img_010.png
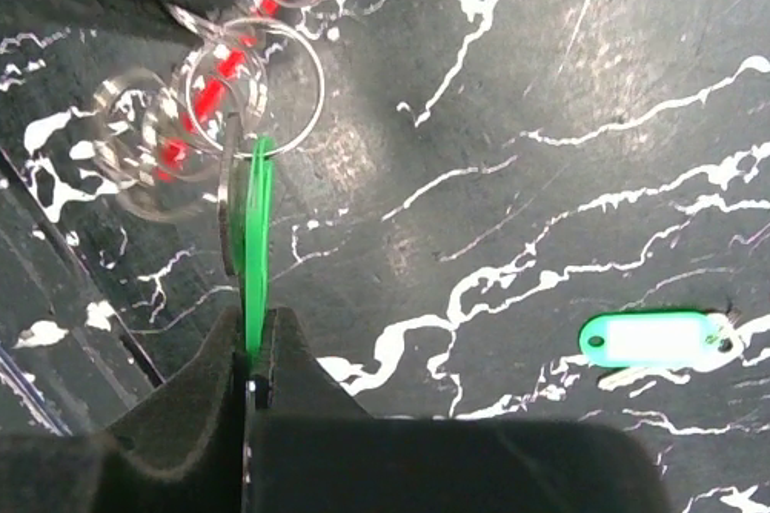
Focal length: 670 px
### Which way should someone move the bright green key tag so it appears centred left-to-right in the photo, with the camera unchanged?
left

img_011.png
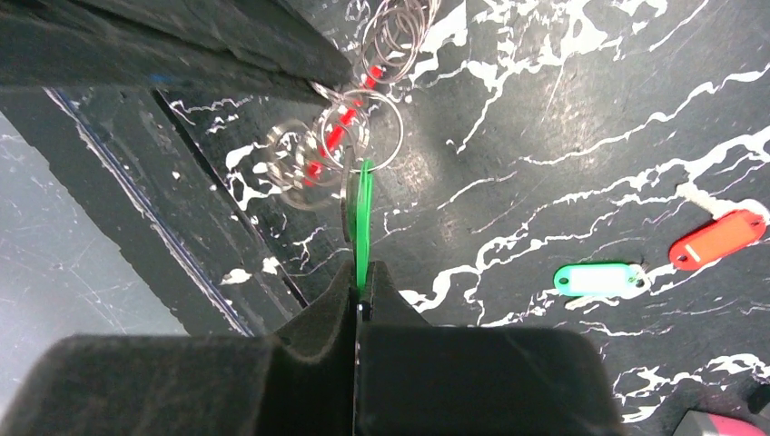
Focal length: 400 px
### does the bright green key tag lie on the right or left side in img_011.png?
right

